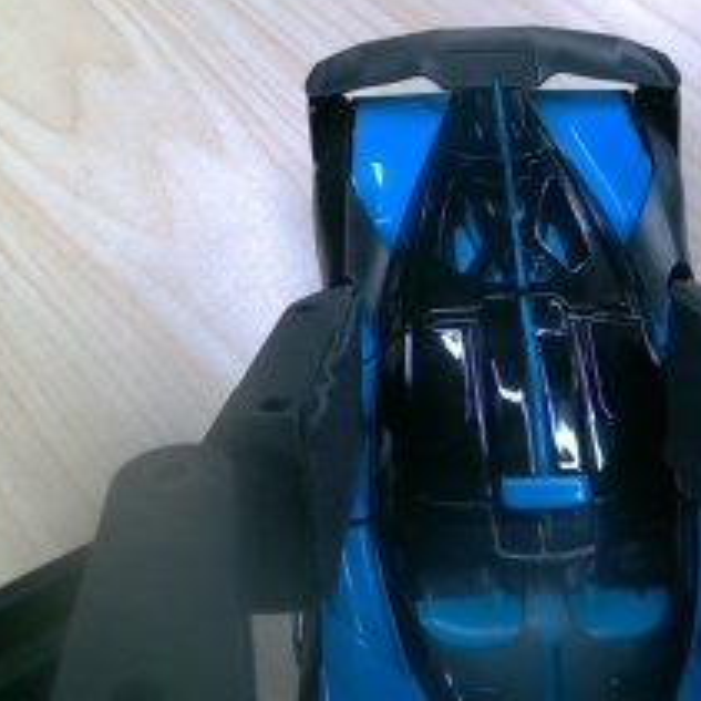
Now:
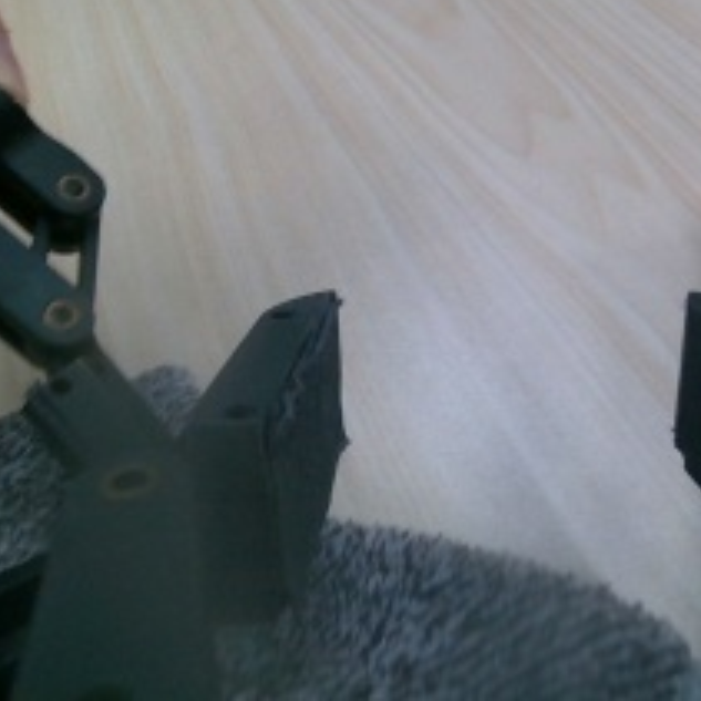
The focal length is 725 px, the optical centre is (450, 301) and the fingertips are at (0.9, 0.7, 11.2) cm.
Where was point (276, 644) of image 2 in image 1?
out of view
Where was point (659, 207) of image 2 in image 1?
[241, 173]
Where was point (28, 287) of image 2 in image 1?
out of view
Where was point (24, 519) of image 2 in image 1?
out of view
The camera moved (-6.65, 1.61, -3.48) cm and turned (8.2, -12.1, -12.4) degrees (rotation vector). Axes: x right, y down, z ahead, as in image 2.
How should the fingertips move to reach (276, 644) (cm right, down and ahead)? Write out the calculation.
In image 1: out of view, so can't triangulate
Depth by eye ~ 9.9 cm
Right of the camera = (x - centre x) * depth / focal length = (276 - 450) * 9.9 / 725 = -2.4 cm
Down from the camera = (y - centre y) * depth / focal length = (644 - 301) * 9.9 / 725 = 4.7 cm
From the fingertips = (right, down, depth) - fingertips = (-2.4, 4.7, 9.9) - (0.9, 0.7, 11.2) = (-3.3, 4.0, -1.3) cm
Between the fingers? no
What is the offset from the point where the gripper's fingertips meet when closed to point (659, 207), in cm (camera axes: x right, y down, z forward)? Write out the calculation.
In image 1: (241, 173)
Lens distortion: small
Without the rotation = (241, 173) rotated by (-8.2, 12.1, 12.4) degrees = (420, 257)
Disparity in x = 420 - 659 = -239 px
Pixels from centre = 420 - 450 = -30 px
Depth = (focal length * move right - pixels from centre * move ahead) / disparity = (725 * (-6.65) - (-30) * (-3.48)) / (-239) = (-4821.25 - 104.4) / (-239) = -4925.65 / (-239) = 20.6 cm
Right of the camera = (x - centre x) * depth / focal length = (659 - 450) * 20.6 / 725 = 5.9 cm
Down from the camera = (y - centre y) * depth / focal length = (207 - 301) * 20.6 / 725 = -2.7 cm
From the fingertips = (right, down, depth) - fingertips = (5.9, -2.7, 20.6) - (0.9, 0.7, 11.2) = (5.0, -3.4, 9.4) cm
Between the fingers? no
